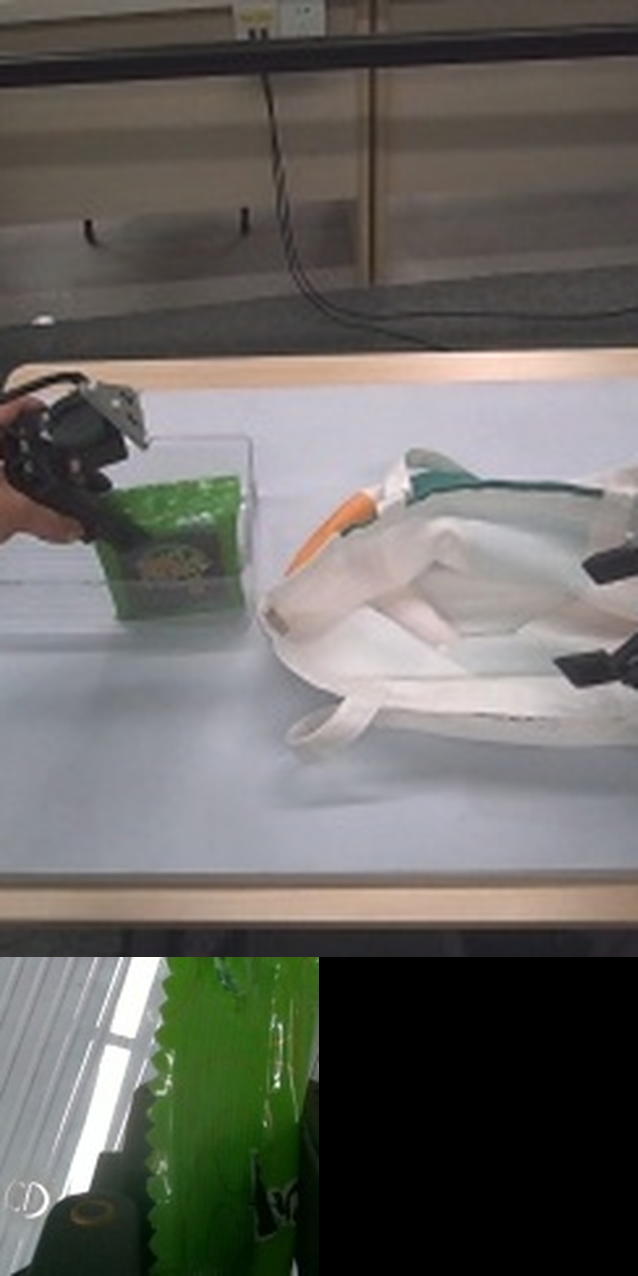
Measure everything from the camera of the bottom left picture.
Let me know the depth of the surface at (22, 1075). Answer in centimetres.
The camera is 22.4cm from the surface at (22, 1075).
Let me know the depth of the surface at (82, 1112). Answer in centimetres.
The camera is 22.2cm from the surface at (82, 1112).
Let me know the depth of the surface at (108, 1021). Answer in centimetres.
The camera is 22.3cm from the surface at (108, 1021).
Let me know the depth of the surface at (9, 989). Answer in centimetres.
The camera is 22.5cm from the surface at (9, 989).
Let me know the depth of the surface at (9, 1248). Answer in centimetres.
The camera is 22.3cm from the surface at (9, 1248).
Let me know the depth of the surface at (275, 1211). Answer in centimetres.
The camera is 9.1cm from the surface at (275, 1211).
